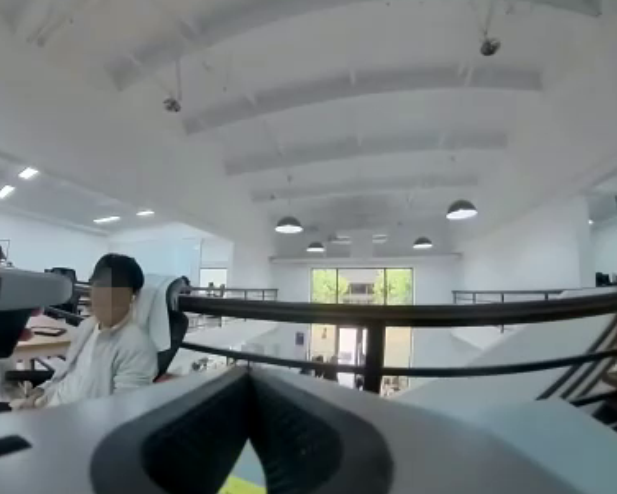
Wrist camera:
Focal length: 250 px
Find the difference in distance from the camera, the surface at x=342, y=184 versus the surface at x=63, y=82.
Around 3.9 m deeper.

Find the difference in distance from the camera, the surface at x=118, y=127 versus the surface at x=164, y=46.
Around 0.5 m deeper.

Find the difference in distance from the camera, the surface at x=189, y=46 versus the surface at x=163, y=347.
Around 1.3 m deeper.

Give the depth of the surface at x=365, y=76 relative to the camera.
Maybe 3.1 m.

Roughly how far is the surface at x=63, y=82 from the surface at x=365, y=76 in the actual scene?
I get 3.8 m.

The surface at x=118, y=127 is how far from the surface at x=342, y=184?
The distance is about 4.4 m.

